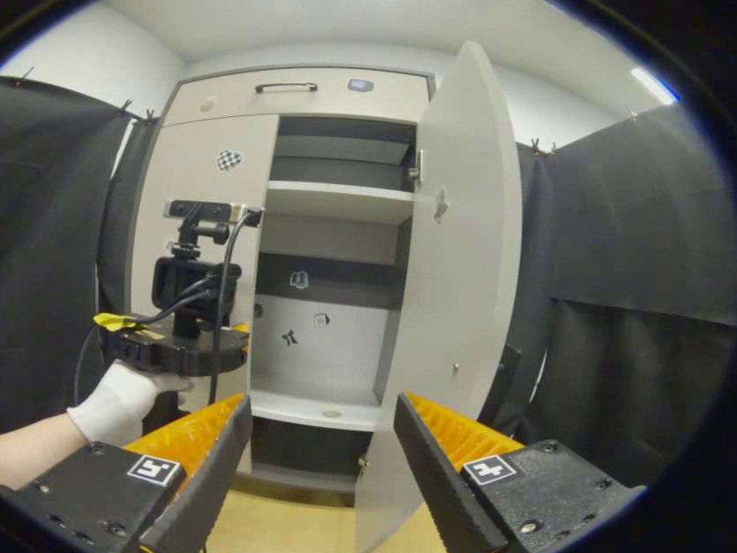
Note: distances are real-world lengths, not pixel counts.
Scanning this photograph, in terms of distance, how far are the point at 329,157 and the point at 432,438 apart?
28.94 inches

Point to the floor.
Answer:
(292, 549)

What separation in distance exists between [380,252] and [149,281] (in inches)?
21.57

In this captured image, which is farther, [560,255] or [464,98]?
[560,255]

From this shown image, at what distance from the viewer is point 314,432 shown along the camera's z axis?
60.9 cm

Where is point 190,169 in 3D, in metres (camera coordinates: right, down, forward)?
(-0.297, -0.220, 0.389)

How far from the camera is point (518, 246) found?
16.6cm

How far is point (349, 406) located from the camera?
557 millimetres

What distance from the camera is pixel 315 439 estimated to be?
606mm

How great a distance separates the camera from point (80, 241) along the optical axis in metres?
0.642

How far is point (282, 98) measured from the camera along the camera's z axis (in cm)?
40.5

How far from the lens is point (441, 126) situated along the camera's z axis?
29.0 cm

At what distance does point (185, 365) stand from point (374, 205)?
16.24 inches

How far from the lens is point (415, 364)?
325mm

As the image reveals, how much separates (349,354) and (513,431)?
0.943 metres

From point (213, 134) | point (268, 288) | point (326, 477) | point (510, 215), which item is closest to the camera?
point (510, 215)

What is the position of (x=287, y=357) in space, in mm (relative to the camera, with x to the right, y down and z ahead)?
(-227, 264, 751)

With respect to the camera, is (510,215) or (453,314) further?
(453,314)
